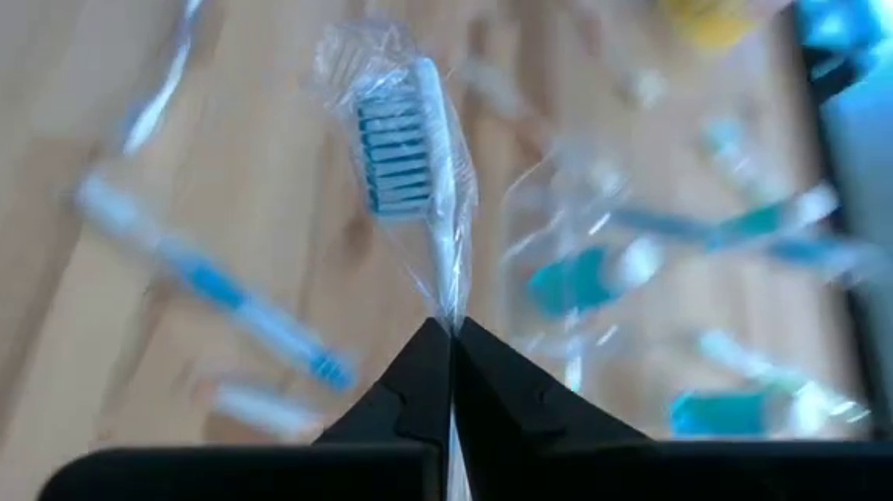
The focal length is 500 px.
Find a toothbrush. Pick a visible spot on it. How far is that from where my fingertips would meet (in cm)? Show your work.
Where the fingertips would meet: at (456, 333), depth ≈ 10.9 cm
Toothbrush: at (107, 204), depth ≈ 27.1 cm
Forward = object depth - fingertip depth = 27.1 - 10.9 = 16.2 cm
Right of the fingertips ≈ -17.4 cm
Down from the fingertips ≈ -4.2 cm
Total distance = √(forward² + right² + down²) = √(16.2² + (-17.4)² + (-4.2)²) = 24.1 cm
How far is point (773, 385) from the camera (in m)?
0.420
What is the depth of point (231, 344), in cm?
28.5
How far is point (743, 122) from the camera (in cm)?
51.4
